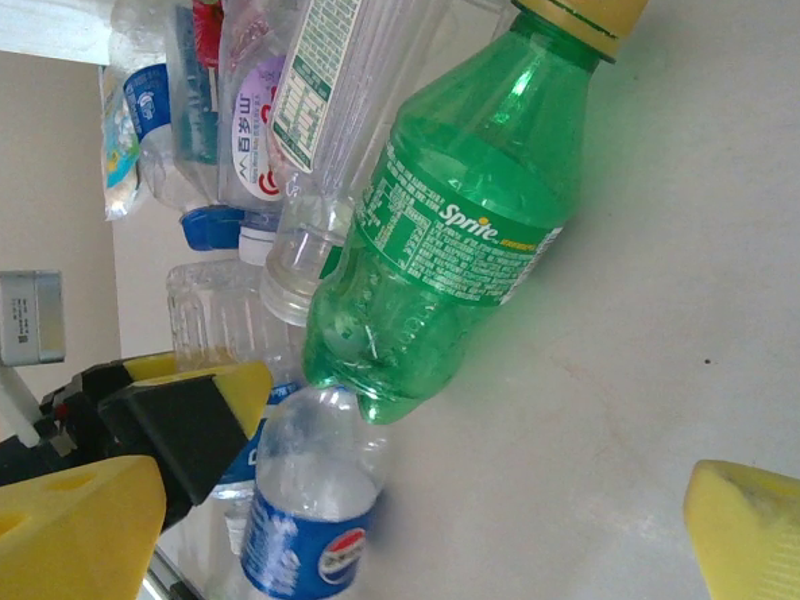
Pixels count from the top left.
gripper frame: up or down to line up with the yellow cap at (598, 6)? up
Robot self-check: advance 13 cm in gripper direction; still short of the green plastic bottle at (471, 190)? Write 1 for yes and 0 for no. 0
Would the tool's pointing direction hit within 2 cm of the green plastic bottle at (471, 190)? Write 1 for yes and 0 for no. 0
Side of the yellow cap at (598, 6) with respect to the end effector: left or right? right
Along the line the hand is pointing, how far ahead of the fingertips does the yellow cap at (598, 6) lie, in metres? 0.07
